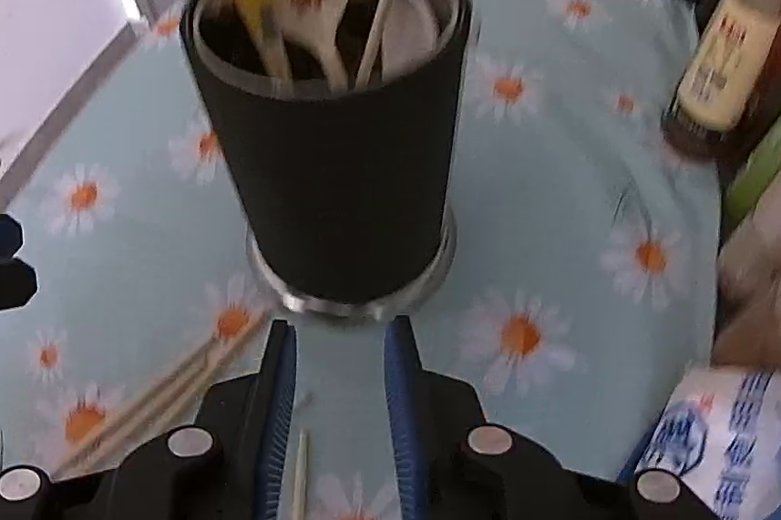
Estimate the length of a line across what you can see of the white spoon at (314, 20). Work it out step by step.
True span: about 2.9 cm
Edges: (278, 27), (342, 16)
Span in the image = sqrt((342 - 278)^2 + (27 - 16)^2) = 65 px
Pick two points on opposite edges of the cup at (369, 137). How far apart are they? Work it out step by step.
True span: about 9.1 cm
Edges: (222, 153), (456, 129)
Span in the image = sqrt((456 - 222)^2 + (153 - 129)^2) = 235 px
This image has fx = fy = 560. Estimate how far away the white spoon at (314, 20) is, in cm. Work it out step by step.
Distance = focal length * true span / span in the image = 560 * 2.9 / 65 = 25.0 cm
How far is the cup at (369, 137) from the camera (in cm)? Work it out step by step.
Distance = focal length * true span / span in the image = 560 * 9.1 / 235 = 21.7 cm
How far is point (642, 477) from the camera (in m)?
0.066
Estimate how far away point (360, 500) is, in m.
0.239
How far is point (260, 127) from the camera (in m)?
0.184
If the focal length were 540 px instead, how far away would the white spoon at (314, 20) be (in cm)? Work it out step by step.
Distance = focal length * true span / span in the image = 540 * 2.9 / 65 = 24.1 cm
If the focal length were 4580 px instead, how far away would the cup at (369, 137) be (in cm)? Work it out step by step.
Distance = focal length * true span / span in the image = 4580 * 9.1 / 235 = 177.4 cm
